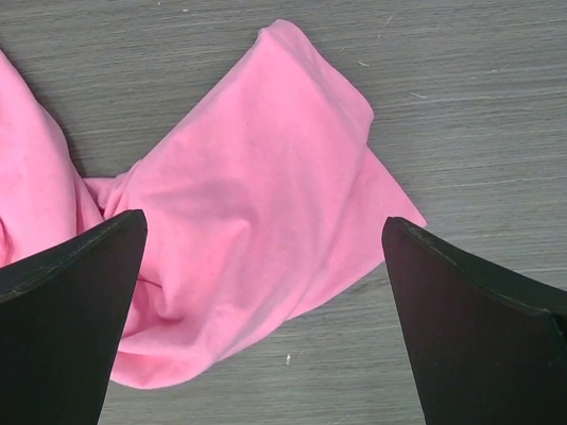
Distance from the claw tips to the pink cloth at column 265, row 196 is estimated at 14.6 centimetres.
